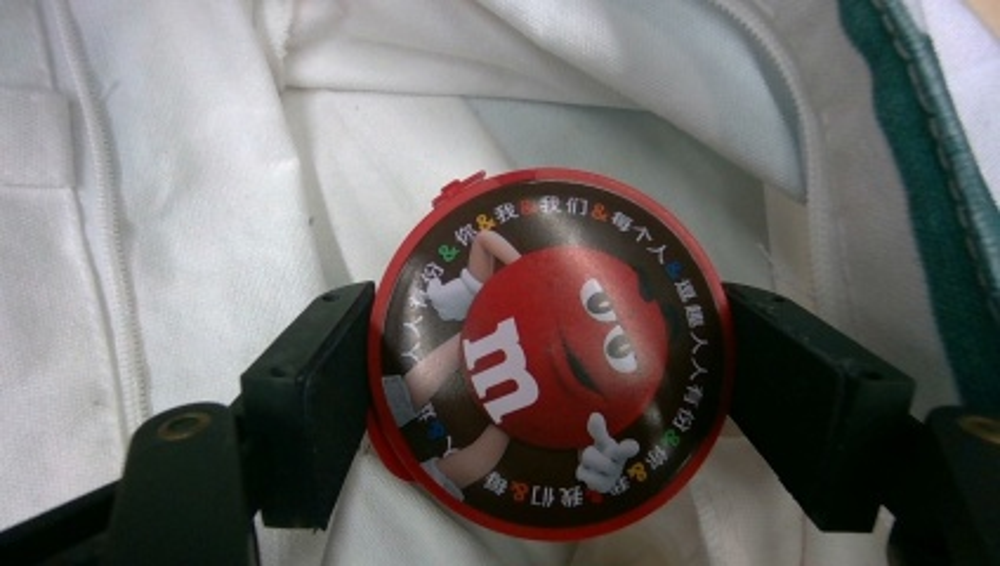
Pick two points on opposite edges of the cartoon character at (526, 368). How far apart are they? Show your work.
True size: about 3.9 cm
Opposite edges: (493, 469), (568, 245)
Size in pixels = sqrt((568 - 493)^2 + (469 - 245)^2) = 236 px
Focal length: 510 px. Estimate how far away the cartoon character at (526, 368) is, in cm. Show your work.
Distance = focal length * true size / size in pixels = 510 * 3.9 / 236 = 8.4 cm
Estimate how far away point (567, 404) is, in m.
0.084
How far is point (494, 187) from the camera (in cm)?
8.3
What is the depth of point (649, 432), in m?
0.085
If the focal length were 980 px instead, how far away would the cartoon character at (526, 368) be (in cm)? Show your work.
Distance = focal length * true size / size in pixels = 980 * 3.9 / 236 = 16.2 cm
